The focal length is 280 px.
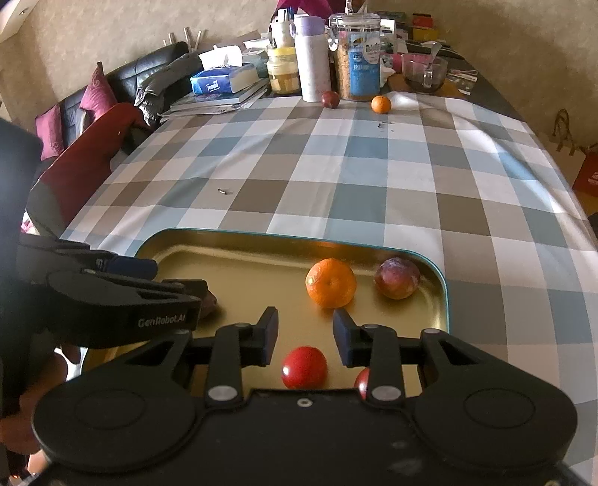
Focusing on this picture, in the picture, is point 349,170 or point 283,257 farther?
point 349,170

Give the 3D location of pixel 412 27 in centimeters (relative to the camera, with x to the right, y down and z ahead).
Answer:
(55.9, -114.4, 105.4)

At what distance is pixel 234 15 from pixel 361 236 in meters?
1.77

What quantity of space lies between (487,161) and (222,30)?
70.11 inches

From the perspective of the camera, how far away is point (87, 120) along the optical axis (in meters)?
1.53

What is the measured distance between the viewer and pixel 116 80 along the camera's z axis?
4.867 ft

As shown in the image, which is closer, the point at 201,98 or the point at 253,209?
the point at 253,209

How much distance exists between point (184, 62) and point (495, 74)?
161.9 centimetres

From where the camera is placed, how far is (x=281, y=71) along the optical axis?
21.34 inches

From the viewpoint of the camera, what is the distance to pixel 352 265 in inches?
10.03

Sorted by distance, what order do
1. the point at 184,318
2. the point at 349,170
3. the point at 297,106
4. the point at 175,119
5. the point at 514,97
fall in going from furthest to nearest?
the point at 514,97
the point at 175,119
the point at 297,106
the point at 349,170
the point at 184,318

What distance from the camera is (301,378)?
7.07 inches

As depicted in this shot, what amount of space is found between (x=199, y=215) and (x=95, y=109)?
6.933 ft

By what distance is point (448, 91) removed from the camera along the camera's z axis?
1.621ft

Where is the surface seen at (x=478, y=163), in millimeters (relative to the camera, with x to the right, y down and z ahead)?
(259, -123, 351)

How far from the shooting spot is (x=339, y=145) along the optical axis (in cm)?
40.8

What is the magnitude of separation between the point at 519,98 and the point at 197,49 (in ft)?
6.94

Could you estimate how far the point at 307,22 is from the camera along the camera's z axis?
40.5 cm

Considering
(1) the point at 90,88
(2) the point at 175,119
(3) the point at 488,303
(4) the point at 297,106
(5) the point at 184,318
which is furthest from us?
(1) the point at 90,88

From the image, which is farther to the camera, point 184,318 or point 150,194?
point 150,194

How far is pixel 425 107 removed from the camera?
0.46 metres

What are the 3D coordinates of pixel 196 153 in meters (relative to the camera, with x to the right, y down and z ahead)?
(-0.199, -0.166, 0.457)

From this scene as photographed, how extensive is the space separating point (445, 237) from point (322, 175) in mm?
178
